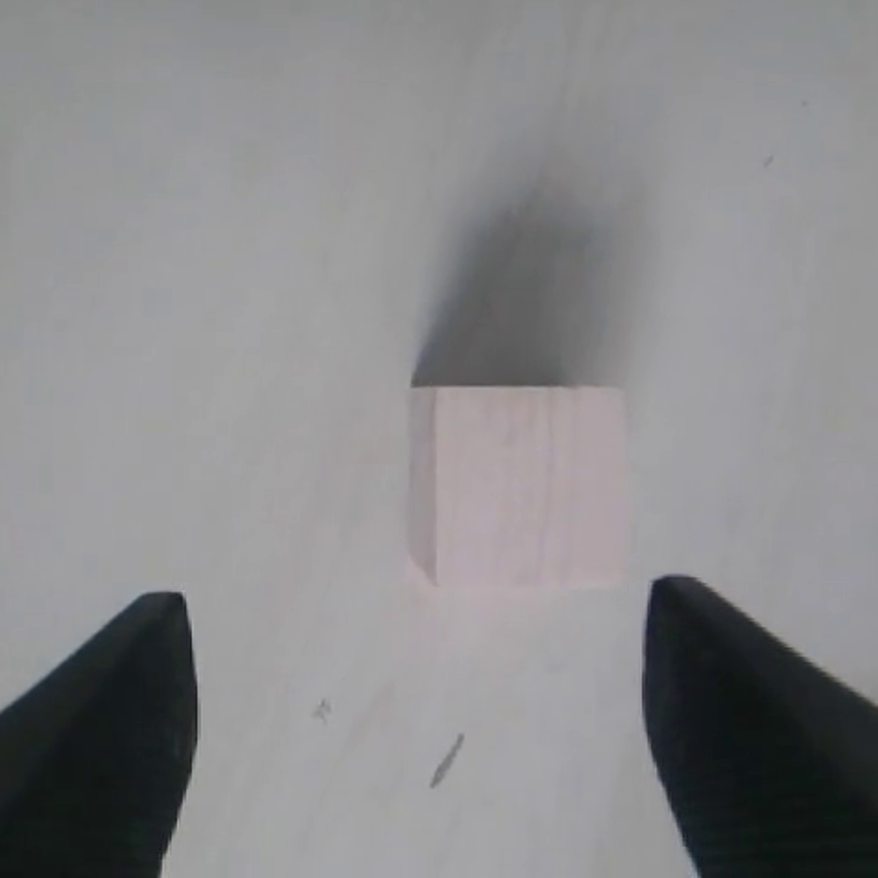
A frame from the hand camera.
lateral correction for the wooden cube: right by 0.021 m
TCP to the wooden cube along tool axis: 0.061 m
